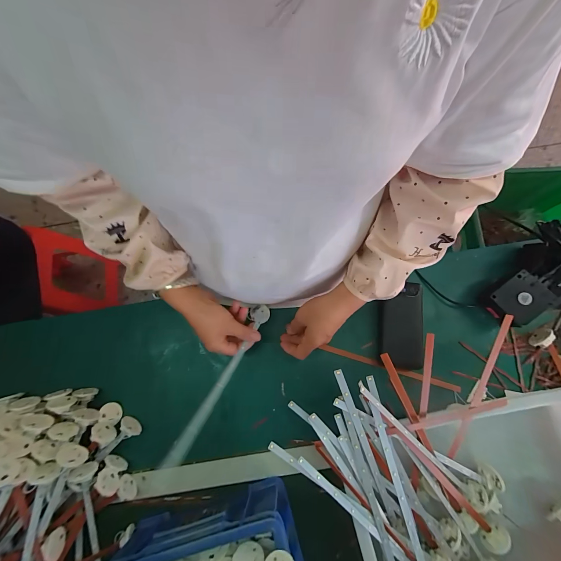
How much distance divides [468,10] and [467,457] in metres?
0.570

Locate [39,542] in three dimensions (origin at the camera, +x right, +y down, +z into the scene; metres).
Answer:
(-0.356, 0.386, 0.393)

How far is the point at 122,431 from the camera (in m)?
0.452

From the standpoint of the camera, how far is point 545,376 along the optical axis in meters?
0.471

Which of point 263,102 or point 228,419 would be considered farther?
point 228,419

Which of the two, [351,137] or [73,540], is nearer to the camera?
[351,137]

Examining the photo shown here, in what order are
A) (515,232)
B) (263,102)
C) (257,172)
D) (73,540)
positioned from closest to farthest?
1. (263,102)
2. (257,172)
3. (73,540)
4. (515,232)

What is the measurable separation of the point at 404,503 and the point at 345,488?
7.7 cm

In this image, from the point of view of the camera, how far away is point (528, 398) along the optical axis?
376 millimetres

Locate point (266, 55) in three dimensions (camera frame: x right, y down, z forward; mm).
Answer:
(-7, -119, 141)

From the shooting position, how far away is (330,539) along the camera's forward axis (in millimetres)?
437

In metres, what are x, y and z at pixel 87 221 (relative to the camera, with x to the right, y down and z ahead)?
(-0.232, -0.071, 0.319)

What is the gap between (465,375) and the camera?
47.2 cm

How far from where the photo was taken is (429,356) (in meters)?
0.362

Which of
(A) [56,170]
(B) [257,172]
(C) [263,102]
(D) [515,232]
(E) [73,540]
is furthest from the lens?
(D) [515,232]

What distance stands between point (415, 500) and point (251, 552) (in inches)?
8.93

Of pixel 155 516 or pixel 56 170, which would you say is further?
pixel 155 516

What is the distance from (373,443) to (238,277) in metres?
0.291

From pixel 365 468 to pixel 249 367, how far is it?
0.791 feet

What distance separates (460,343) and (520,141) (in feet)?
1.214

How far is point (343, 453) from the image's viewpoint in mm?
373

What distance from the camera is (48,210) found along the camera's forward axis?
1488mm

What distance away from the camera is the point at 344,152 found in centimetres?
17.6
